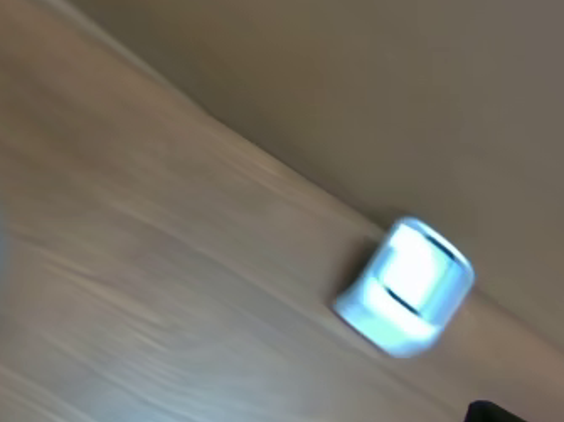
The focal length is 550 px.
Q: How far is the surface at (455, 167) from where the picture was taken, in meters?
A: About 0.619 m.
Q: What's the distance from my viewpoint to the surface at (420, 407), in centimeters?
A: 65.3 cm or so.
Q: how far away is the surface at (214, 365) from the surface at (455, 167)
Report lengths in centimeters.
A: Approximately 33.3 cm.
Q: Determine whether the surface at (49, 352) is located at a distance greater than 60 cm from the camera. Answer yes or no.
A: No
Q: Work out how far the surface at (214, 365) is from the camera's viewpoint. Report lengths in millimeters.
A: Close to 564 mm.
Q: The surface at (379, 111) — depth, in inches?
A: I'd estimate 23.8 in.
